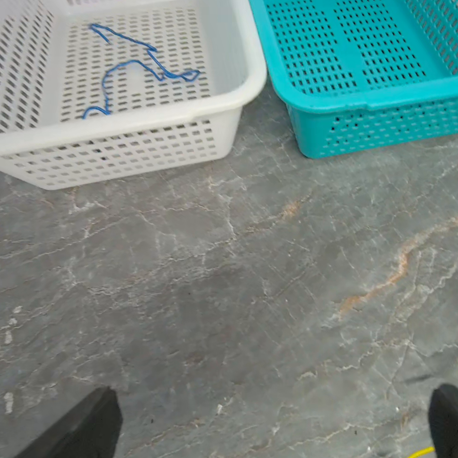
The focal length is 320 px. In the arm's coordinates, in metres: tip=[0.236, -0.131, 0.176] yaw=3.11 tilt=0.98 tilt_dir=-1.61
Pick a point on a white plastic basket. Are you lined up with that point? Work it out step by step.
White plastic basket: pixel (14, 61)
Spot straight below the gripper: (262, 416)
Error right in the image ≈ -0.263 m
Error up in the image ≈ 0.307 m
Image right, in the arm's axes = (cos(yaw), sin(yaw)) = (cos(3.11), sin(3.11)) = (-1.000, 0.032)
Image up, in the arm's axes = (-sin(yaw), cos(yaw)) = (-0.032, -1.000)
Move = error right · image right + error up · image up = -0.263 · (-1.000, 0.032) + 0.307 · (-0.032, -1.000) = (0.253, -0.315) m
Target = tip + move = (0.236, -0.131) + (0.253, -0.315) = (0.489, -0.446) m
Length of the move = √(0.253² + (-0.315)²) = 0.404 m
Lined up (within 0.02 m)? 0.404 ≥ 0.02, so no
